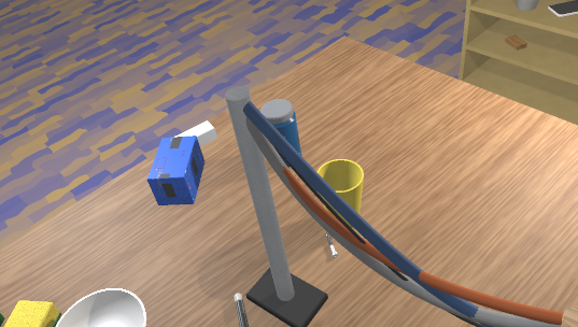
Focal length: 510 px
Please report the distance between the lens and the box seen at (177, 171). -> roughly 896 millimetres
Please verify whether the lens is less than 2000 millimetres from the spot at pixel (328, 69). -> yep
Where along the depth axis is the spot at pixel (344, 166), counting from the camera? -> roughly 823 millimetres
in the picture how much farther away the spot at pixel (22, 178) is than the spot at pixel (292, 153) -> roughly 1906 millimetres
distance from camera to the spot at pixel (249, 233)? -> roughly 862 millimetres
